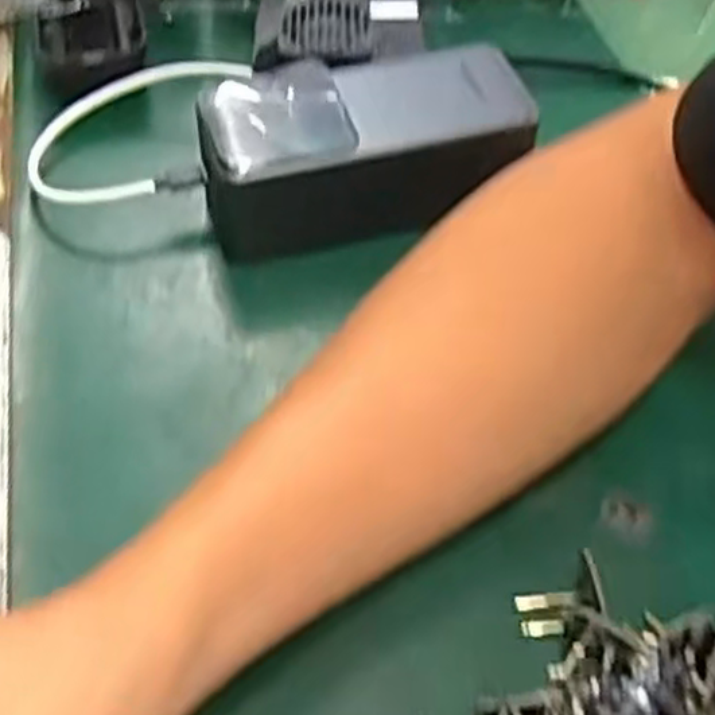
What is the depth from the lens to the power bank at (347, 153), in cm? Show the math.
Opposite edges: (202, 175), (538, 111)
Actual size parallel to the image plane ≈ 14.5 cm
Size in the image = √((538 - 202)² + (175 - 111)²) = 342 px
Focal length ≈ 1010 px
Depth = focal length · actual size / size in the image = 1010 · 14.5 / 342 = 42.8 cm
